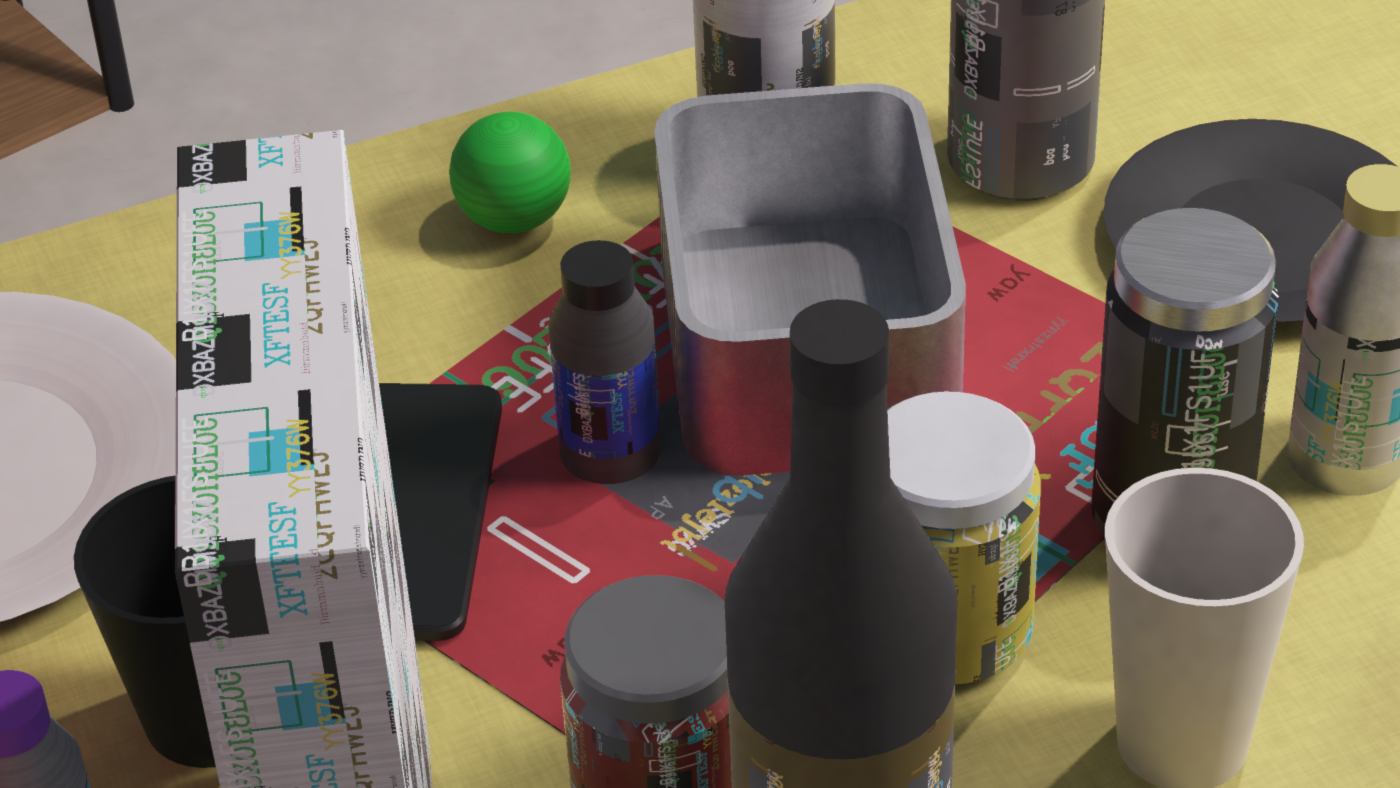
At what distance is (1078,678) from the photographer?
1.224m

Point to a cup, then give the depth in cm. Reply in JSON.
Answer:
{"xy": [1189, 644], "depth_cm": 111.2}

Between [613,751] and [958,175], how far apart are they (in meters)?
0.457

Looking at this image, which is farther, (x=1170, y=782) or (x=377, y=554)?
(x=1170, y=782)

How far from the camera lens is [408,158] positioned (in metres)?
1.493

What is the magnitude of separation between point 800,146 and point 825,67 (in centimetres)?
4.8

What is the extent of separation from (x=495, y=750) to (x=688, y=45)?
1.471 metres

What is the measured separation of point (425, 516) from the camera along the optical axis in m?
1.292

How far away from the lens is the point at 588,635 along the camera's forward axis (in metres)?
1.098

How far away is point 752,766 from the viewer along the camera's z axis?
1024 millimetres

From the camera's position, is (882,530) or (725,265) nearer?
(882,530)

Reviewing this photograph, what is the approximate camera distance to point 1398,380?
1.256 metres

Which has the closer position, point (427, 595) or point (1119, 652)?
point (1119, 652)

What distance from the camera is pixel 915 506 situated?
1.158 m

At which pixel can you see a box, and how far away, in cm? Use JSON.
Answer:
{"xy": [288, 478], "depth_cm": 88.4}

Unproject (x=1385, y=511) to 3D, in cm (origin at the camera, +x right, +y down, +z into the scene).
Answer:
(28.7, 4.9, 128.8)

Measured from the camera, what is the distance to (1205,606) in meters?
1.095

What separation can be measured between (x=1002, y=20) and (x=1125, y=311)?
231 millimetres

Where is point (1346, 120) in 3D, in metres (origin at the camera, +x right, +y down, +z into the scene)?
(0.313, -0.133, 1.489)
